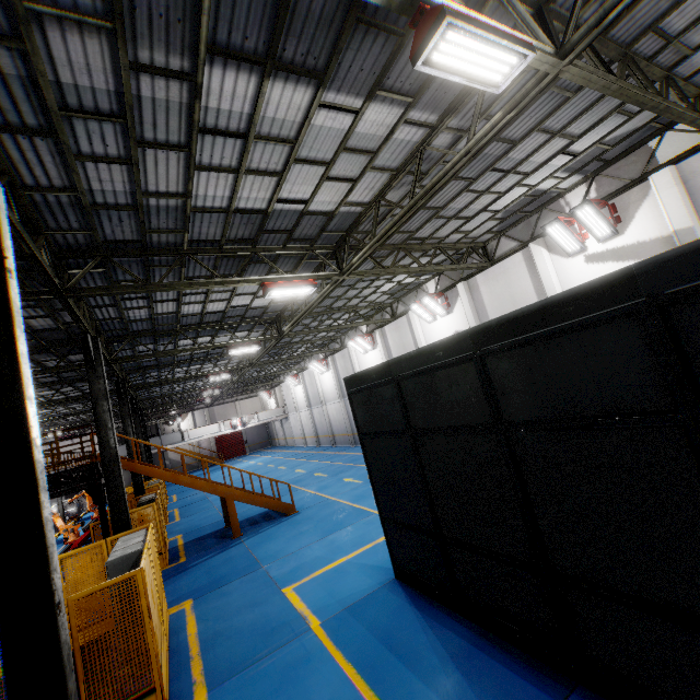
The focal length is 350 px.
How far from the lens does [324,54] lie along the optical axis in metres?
5.35

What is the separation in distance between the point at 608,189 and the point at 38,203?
15.4m

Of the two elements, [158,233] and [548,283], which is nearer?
[158,233]

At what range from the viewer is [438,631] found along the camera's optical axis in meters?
5.75

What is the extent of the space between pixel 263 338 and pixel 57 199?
11437mm

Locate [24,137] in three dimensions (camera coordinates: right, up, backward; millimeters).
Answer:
(-5012, 3276, -5391)

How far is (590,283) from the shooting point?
3.43 metres

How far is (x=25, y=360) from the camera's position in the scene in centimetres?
433

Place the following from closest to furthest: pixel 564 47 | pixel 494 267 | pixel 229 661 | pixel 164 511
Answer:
pixel 564 47
pixel 229 661
pixel 494 267
pixel 164 511

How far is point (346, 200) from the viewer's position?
9.34m

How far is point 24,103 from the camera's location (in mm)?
4910

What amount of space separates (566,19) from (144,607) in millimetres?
11722

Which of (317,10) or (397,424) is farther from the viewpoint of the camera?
(397,424)

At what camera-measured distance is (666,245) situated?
10359 mm

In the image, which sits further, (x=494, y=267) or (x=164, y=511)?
(x=164, y=511)

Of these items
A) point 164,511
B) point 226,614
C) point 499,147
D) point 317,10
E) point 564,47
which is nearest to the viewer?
point 317,10

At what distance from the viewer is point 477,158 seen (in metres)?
9.13

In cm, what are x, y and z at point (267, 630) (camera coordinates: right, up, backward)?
(-166, -564, -704)

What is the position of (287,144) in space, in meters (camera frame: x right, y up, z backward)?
(-1.23, 4.02, -6.86)

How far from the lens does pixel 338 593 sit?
303 inches

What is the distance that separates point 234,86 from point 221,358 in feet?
71.1

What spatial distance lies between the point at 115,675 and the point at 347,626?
12.4 feet

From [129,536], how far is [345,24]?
11.2 metres
